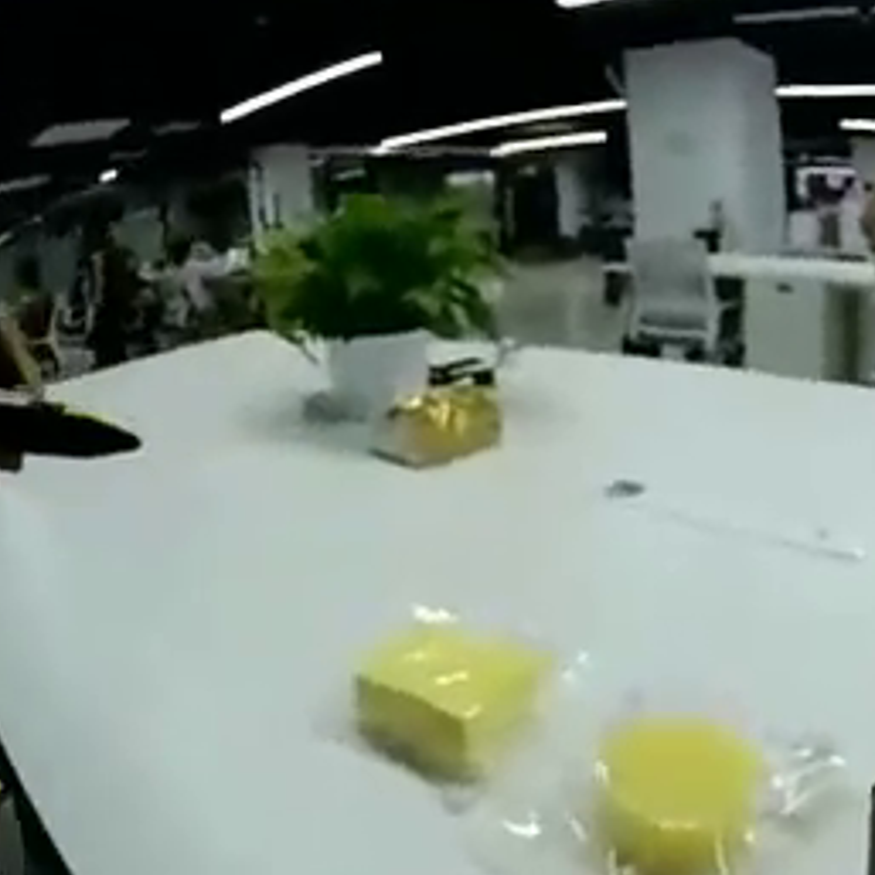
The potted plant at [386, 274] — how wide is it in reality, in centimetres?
30.7
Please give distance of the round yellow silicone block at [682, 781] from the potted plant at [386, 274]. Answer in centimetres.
77.8
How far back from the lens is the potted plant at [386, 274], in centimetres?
92.6
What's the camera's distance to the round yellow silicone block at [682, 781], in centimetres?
29.1
